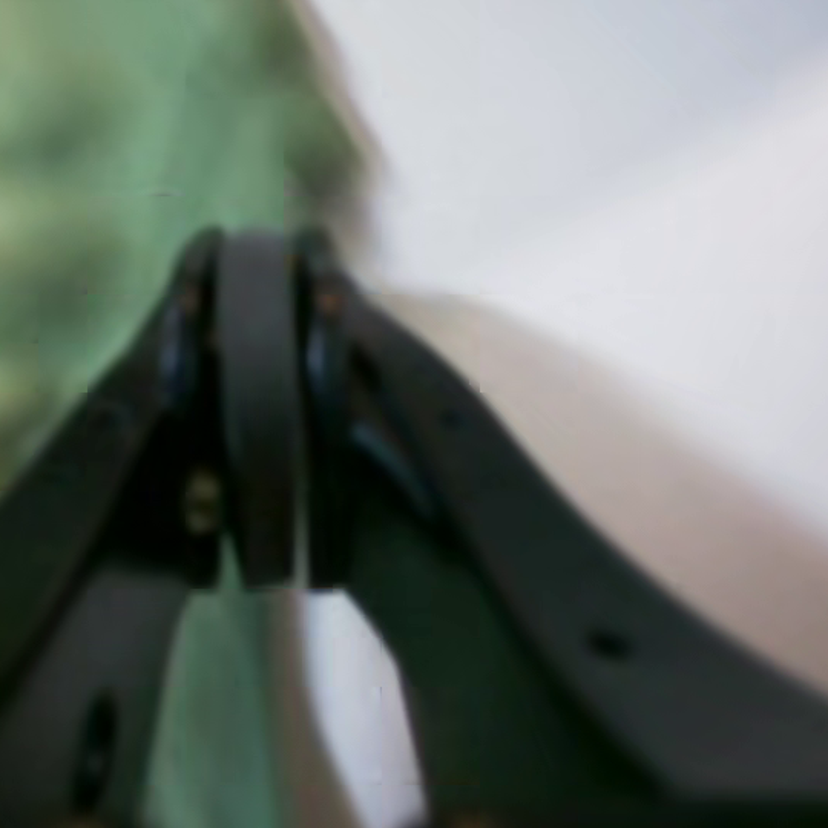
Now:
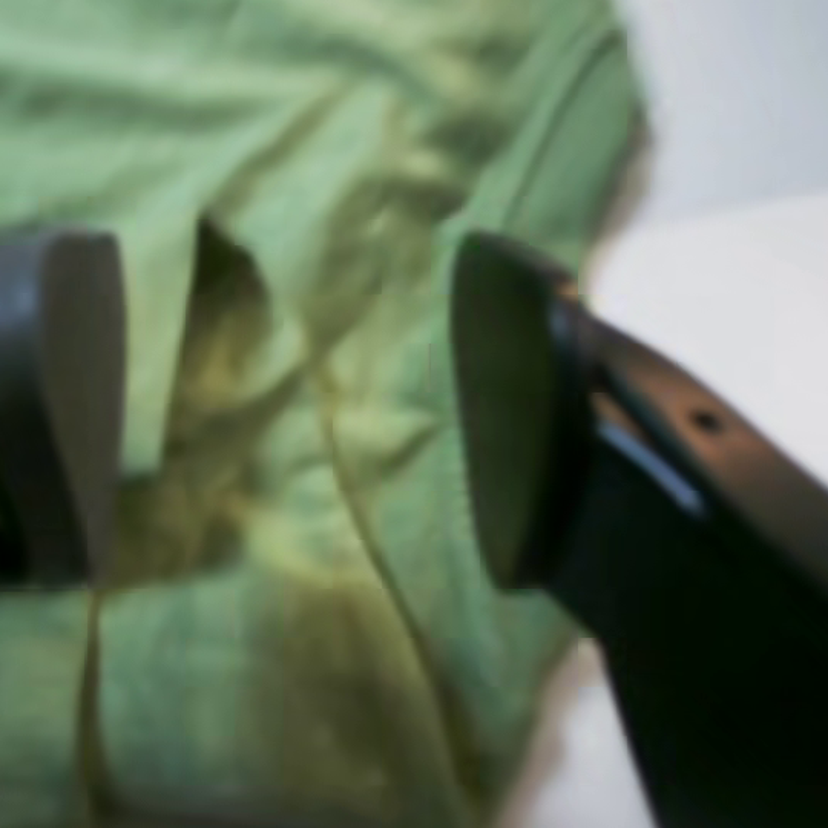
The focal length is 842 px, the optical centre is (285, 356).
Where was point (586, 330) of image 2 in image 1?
on the gripper
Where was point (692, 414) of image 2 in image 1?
on the gripper
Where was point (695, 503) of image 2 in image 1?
on the gripper
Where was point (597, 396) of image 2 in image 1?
on the gripper
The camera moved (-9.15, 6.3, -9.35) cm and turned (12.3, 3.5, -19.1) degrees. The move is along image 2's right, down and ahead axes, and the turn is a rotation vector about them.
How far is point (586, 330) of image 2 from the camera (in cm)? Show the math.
Match in image 1: it moves with the camera, so can't triangulate
Depth by eye ~ 8.7 cm
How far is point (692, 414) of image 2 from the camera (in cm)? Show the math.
Match in image 1: it moves with the camera, so can't triangulate
Depth by eye ~ 7.8 cm
